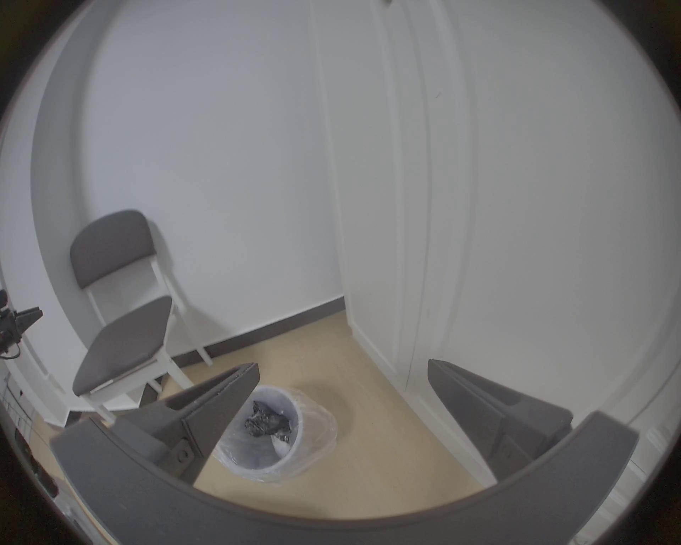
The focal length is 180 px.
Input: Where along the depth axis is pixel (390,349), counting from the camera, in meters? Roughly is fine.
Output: In this image, the depth of pixel (390,349) is roughly 0.52 meters.
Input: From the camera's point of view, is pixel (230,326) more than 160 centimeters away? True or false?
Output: false
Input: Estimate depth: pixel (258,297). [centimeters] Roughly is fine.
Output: Pixel (258,297) has a depth from the camera of 82 centimeters.
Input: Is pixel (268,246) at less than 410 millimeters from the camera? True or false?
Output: false
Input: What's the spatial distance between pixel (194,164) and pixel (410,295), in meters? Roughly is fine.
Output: The vector from pixel (194,164) to pixel (410,295) has a length of 0.83 meters.
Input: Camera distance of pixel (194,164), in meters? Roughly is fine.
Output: In this image, the depth of pixel (194,164) is roughly 0.50 meters.
